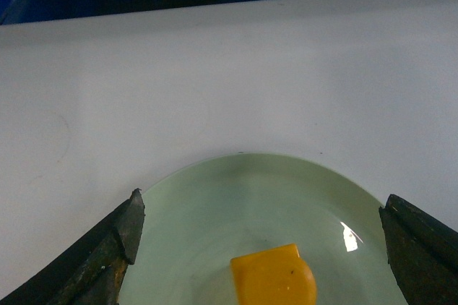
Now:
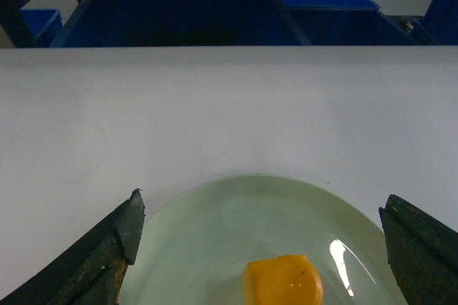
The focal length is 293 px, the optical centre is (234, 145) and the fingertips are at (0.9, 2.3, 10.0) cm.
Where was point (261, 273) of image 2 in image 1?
[245, 272]
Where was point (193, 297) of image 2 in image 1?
[177, 294]
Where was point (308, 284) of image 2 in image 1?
[297, 285]
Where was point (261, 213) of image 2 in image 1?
[249, 195]
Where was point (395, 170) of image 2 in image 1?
[397, 133]
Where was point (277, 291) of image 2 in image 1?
[264, 295]
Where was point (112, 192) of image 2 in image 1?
[80, 186]
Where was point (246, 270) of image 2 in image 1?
[230, 268]
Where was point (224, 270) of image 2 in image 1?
[210, 262]
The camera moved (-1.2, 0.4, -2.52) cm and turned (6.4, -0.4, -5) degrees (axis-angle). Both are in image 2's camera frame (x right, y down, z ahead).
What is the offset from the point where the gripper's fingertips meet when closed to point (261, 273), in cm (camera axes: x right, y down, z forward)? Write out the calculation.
In image 1: (245, 272)
Lens distortion: small
With the camera's turn undone = (245, 272) rotated by (-6.4, 0.4, 5) degrees = (235, 314)
Shift in y = 314 - 273 = 41 px
Pixels from centre = 314 - 145 = 169 px
Depth = (focal length × move down - pixels from centre × move ahead) / shift = (293 × 0.4 - 169 × (-2.52)) / 41 = (117.2 - (-425.88)) / 41 = 543.08 / 41 = 13.2 cm
Right of the camera = (x - centre x) × depth / focal length = (261 - 234) × 13.2 / 293 = 1.2 cm
Down from the camera = (y - centre y) × depth / focal length = (273 - 145) × 13.2 / 293 = 5.8 cm
Offset = (right, down, depth) - fingertips = (1.2, 5.8, 13.2) - (0.9, 2.3, 10.0) = (0.3, 3.5, 3.2) cm
Between the fingers? no
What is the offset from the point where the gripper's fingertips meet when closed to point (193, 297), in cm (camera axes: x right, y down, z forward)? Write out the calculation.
In image 1: (177, 294)
Lens distortion: small
With the camera's turn undone = (177, 294) rotated by (-6.4, 0.4, 5) degrees = (160, 332)
Shift in y = 332 - 297 = 35 px
Pixels from centre = 332 - 145 = 187 px
Depth = (focal length × move down - pixels from centre × move ahead) / shift = (293 × 0.4 - 187 × (-2.52)) / 35 = (117.2 - (-471.24)) / 35 = 588.44 / 35 = 16.8 cm
Right of the camera = (x - centre x) × depth / focal length = (193 - 234) × 16.8 / 293 = -2.4 cm
Down from the camera = (y - centre y) × depth / focal length = (297 - 145) × 16.8 / 293 = 8.7 cm
Offset = (right, down, depth) - fingertips = (-2.4, 8.7, 16.8) - (0.9, 2.3, 10.0) = (-3.3, 6.4, 6.8) cm
Between the fingers? no
